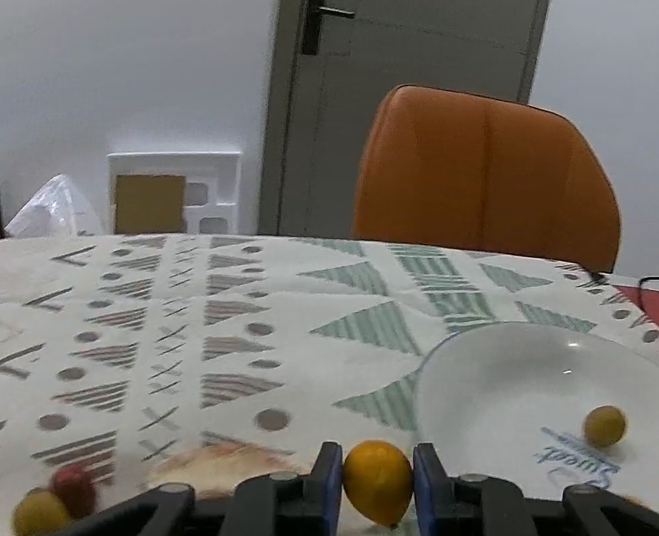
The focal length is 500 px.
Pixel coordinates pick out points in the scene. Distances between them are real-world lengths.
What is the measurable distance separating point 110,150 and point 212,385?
61.00 inches

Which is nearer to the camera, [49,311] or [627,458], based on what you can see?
[627,458]

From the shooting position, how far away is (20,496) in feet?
0.652

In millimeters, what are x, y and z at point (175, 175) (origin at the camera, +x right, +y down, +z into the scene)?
(-517, -319, 1619)

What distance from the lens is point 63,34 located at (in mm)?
1391

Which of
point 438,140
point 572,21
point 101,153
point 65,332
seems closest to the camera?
point 65,332

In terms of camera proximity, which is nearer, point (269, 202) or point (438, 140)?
point (438, 140)

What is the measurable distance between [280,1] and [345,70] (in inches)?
12.55

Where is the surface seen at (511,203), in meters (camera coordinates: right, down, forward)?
(0.299, -0.113, 0.795)

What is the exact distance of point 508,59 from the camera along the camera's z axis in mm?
1585

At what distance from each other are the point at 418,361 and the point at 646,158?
108.0 centimetres

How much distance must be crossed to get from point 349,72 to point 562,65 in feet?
2.289

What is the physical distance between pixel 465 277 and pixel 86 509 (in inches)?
14.95

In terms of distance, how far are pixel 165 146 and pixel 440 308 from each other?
1444 millimetres

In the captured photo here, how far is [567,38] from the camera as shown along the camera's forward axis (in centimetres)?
138.5

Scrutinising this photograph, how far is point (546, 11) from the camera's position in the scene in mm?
1500

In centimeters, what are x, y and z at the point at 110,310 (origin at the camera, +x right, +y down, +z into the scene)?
(-16.9, 2.8, 35.9)

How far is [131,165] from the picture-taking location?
62.29 inches

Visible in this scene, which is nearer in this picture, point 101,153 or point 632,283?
point 632,283

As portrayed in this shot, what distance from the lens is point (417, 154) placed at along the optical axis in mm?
717

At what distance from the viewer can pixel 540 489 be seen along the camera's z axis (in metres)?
0.231

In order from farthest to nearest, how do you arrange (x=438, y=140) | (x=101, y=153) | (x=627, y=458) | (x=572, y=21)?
(x=101, y=153)
(x=572, y=21)
(x=438, y=140)
(x=627, y=458)

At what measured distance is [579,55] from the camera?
1333mm
